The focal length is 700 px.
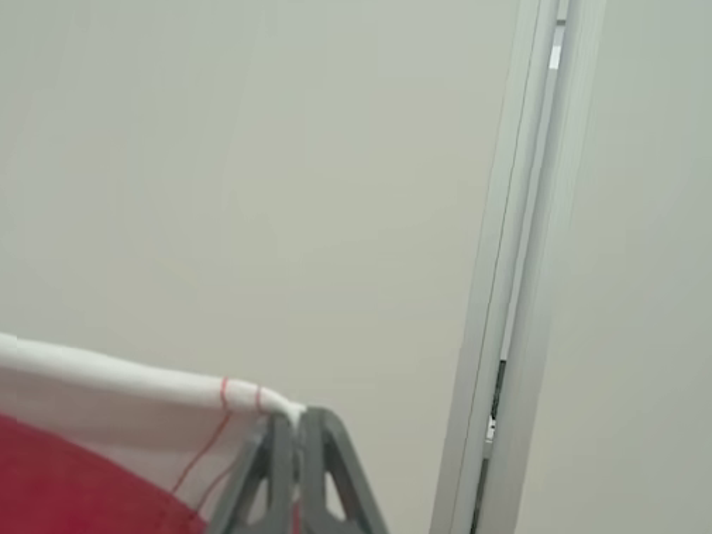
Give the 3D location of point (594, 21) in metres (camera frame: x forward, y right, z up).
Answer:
(0.707, 0.218, 0.226)

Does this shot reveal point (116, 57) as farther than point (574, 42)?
Yes

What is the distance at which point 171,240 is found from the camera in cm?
77.2

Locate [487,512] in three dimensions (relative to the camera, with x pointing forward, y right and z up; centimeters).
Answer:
(63.9, 12.2, -22.9)

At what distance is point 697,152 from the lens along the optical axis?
0.661m

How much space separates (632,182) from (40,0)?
733 millimetres

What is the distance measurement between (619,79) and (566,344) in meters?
0.250

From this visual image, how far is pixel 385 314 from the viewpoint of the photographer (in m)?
0.694

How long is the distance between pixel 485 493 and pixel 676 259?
268 millimetres

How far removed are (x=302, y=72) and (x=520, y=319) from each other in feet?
1.138

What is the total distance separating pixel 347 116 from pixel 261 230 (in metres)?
0.146

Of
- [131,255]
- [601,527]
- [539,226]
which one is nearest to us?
[601,527]

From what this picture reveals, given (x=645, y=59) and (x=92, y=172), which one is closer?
(x=645, y=59)

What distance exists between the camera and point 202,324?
74.1 centimetres

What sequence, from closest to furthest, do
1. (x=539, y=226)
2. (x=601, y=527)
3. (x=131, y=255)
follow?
(x=601, y=527) → (x=539, y=226) → (x=131, y=255)

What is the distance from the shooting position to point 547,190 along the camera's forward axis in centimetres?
68.6

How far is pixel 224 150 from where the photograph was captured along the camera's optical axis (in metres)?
0.777

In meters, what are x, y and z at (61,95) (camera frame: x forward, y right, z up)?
(0.852, -0.363, 0.211)

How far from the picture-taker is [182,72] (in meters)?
0.810

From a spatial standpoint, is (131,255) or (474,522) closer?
(474,522)

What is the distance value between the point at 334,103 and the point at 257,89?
0.303ft

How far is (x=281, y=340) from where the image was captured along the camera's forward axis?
0.716 meters

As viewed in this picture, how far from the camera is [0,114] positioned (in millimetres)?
874
